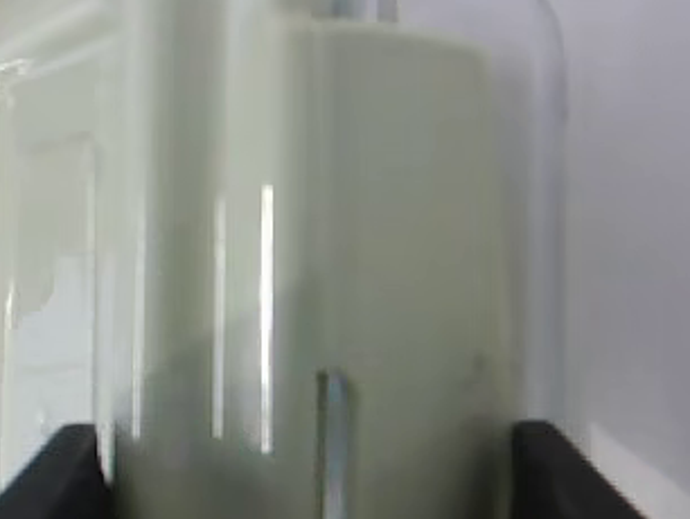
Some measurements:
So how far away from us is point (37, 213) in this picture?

0.141 metres

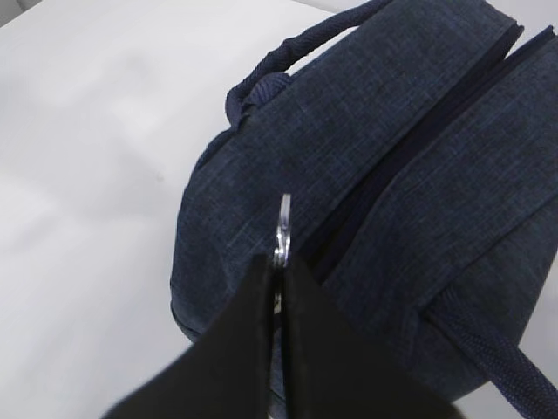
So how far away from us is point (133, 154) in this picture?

0.440 metres

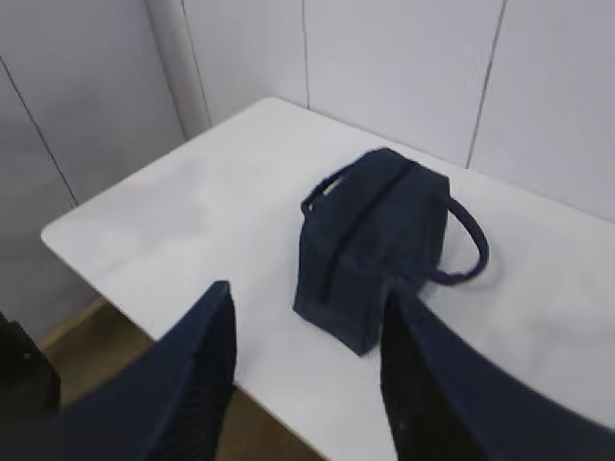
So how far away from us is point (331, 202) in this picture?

0.573 metres

